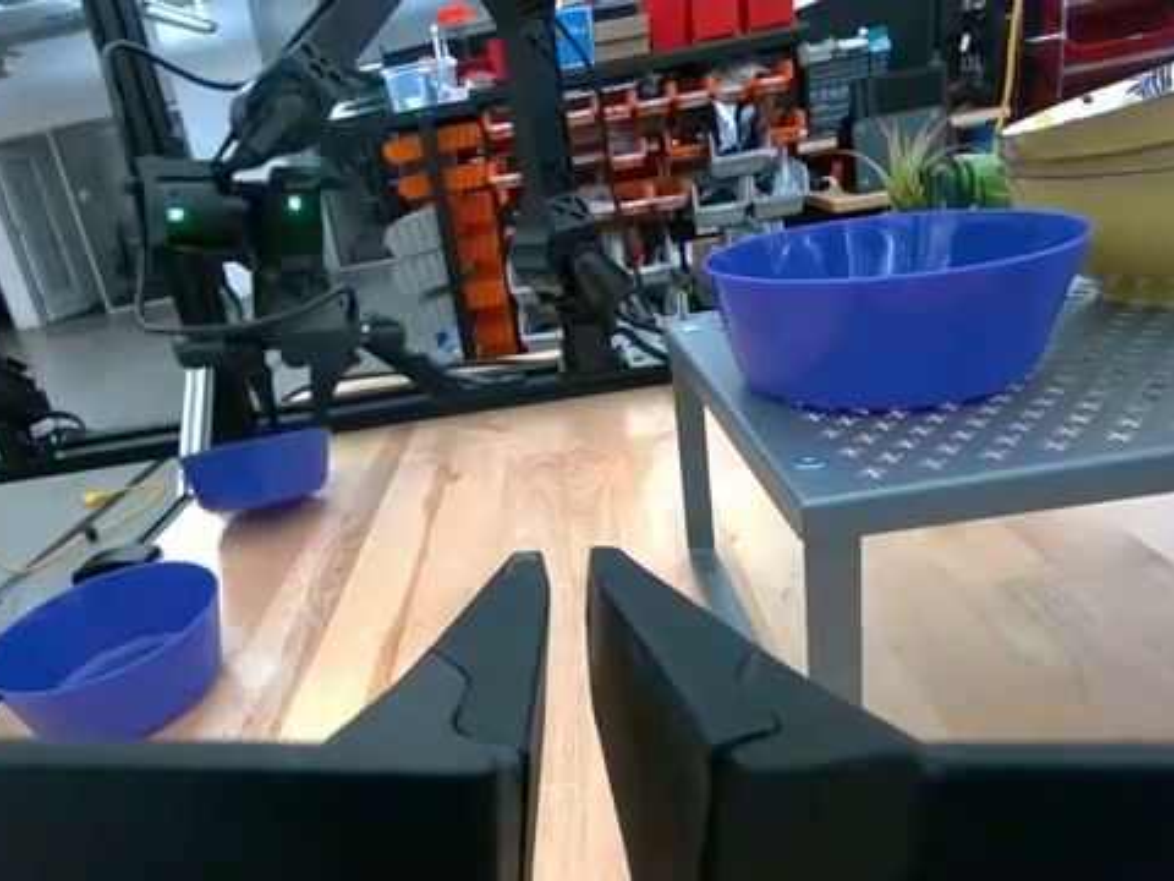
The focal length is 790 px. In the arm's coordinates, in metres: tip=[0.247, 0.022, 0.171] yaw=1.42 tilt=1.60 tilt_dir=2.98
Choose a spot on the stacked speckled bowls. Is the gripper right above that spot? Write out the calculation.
Stacked speckled bowls: at (1162, 209)
Where the gripper would land: below the image
Offset right in the image ≈ 0.228 m
Offset up in the image ≈ 0.182 m
Image right, in the arm's axes = (cos(yaw), sin(yaw)) = (cos(1.42), sin(1.42)) = (0.150, 0.989)
Image up, in the arm's axes = (-sin(yaw), cos(yaw)) = (-0.989, 0.150)
Move = offset right · image right + offset up · image up = 0.228 · (0.150, 0.989) + 0.182 · (-0.989, 0.150) = (-0.146, 0.253) m
Target = tip + move = (0.247, 0.022) + (-0.146, 0.253) = (0.101, 0.275) m
Length of the move = √((-0.146)² + 0.253²) = 0.292 m
Lined up (within 0.02 m)? 0.292 ≥ 0.02, so no
